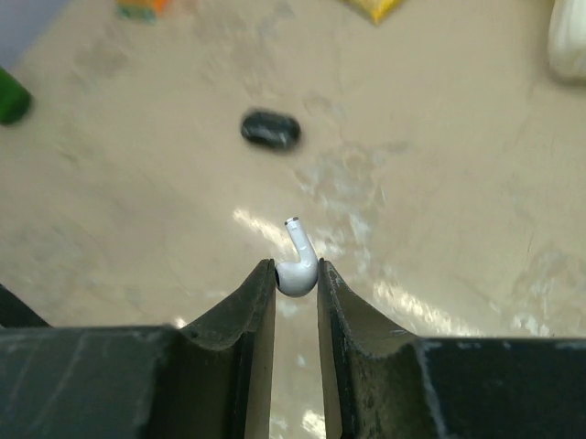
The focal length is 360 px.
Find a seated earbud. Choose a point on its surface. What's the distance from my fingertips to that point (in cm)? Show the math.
Where the fingertips would meet: at (296, 268), depth ≈ 14.9 cm
Seated earbud: at (296, 276), depth ≈ 14.0 cm
Forward = object depth - fingertip depth = 14.0 - 14.9 = -0.9 cm
Right of the fingertips ≈ 0.0 cm
Down from the fingertips ≈ 0.2 cm
Straight-line distance = √(forward² + right² + down²) = √((-0.9)² + 0.0² + 0.2²) = 0.9 cm
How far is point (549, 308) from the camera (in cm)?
28.5
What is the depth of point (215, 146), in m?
0.404
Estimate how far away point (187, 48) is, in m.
0.465
